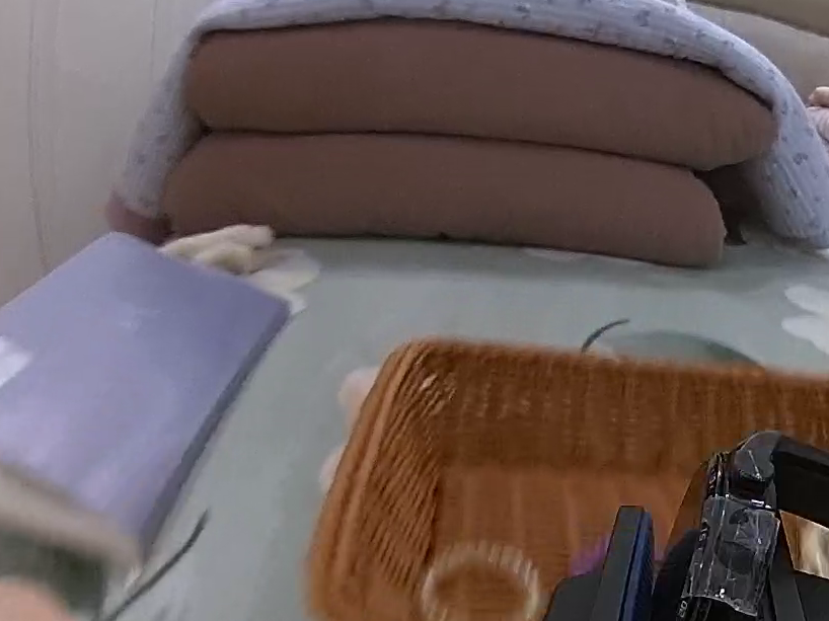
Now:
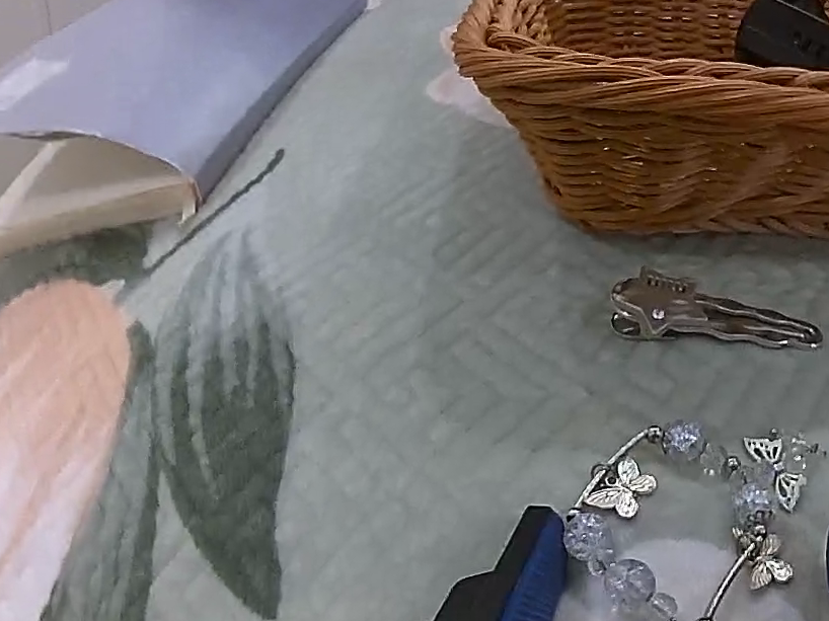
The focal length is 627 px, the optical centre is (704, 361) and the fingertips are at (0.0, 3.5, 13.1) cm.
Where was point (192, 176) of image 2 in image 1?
[133, 534]
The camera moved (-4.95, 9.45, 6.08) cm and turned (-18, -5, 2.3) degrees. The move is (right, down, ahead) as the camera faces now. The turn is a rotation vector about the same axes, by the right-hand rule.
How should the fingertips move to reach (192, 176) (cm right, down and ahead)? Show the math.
Same point in image 1: (133, 534)
Lens distortion: too large to triangulate
Estimated depth ≈ 16.7 cm
Right of the camera ≈ -19.1 cm
Down from the camera ≈ -6.9 cm
Offset = (right, down, depth) - fingertips = (-19.1, -6.9, 16.7) - (0.0, 3.5, 13.1) = (-19.1, -10.4, 3.6) cm
Is that point where the fingertips would close? no
